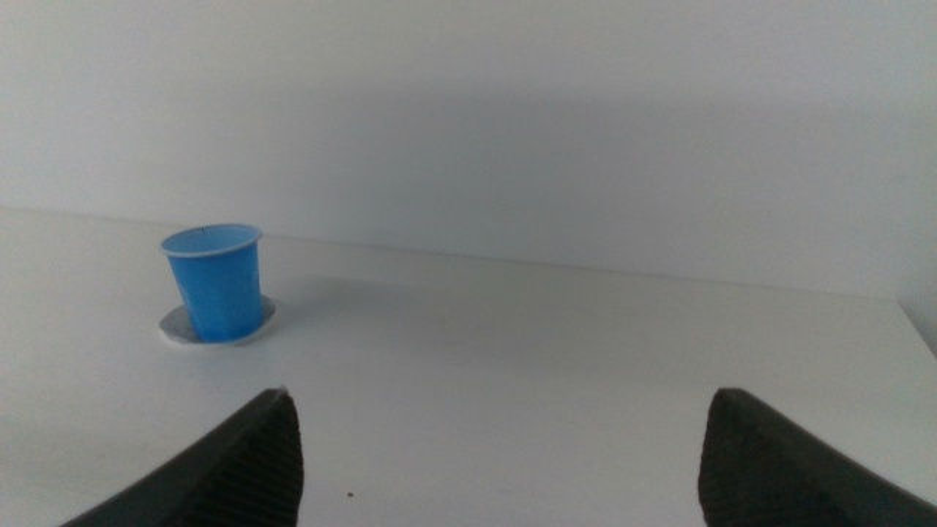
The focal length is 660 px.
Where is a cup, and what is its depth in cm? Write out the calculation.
Position in the image: (210, 251)
Opposite edges: (211, 226), (211, 341)
Size in the image = 341 - 226 = 115 px
Actual size ≈ 9.1 cm
Distance = focal length * actual size / size in the image = 660 * 9.1 / 115 = 52.2 cm
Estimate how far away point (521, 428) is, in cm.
42.6
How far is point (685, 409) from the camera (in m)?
0.447
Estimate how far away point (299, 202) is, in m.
0.715
